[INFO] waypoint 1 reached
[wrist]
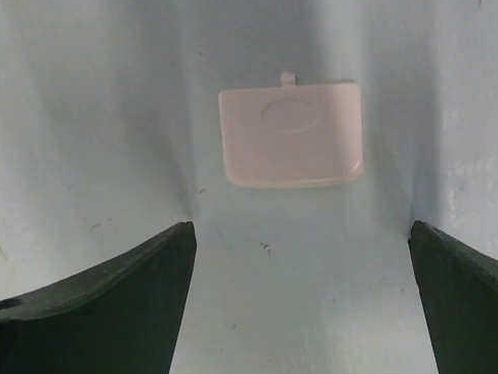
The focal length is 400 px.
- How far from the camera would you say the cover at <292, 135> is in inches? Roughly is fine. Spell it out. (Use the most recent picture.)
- six inches
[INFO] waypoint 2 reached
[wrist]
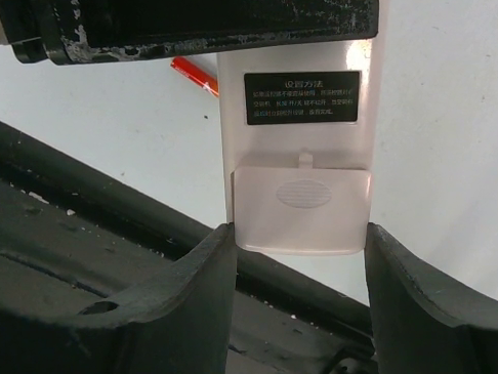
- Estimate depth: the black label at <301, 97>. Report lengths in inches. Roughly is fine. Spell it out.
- five inches
